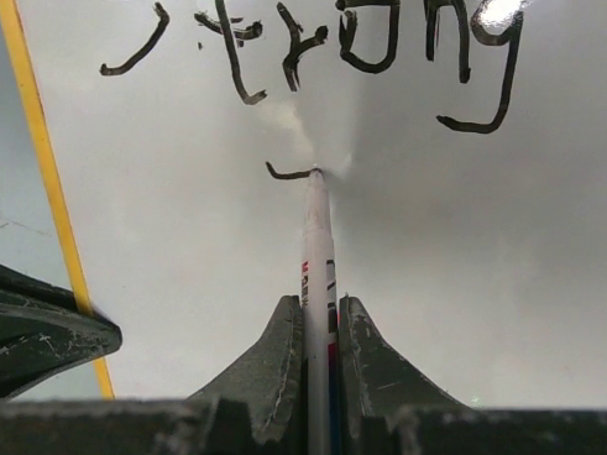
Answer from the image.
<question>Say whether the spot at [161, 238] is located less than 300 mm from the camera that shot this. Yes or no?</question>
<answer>yes</answer>
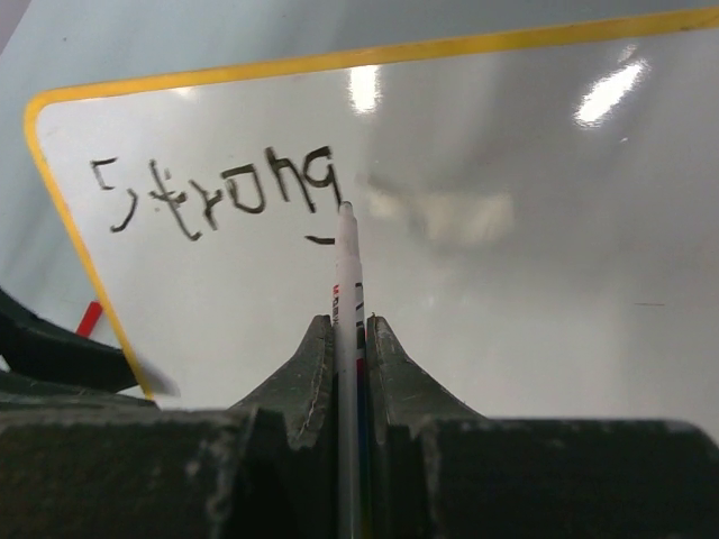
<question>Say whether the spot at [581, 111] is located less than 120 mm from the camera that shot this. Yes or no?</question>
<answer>no</answer>
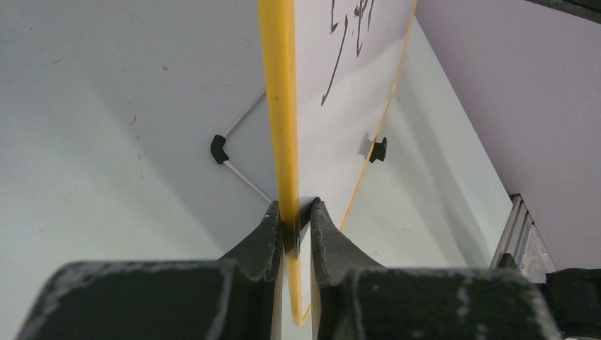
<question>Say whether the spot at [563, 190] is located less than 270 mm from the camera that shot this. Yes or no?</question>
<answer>no</answer>
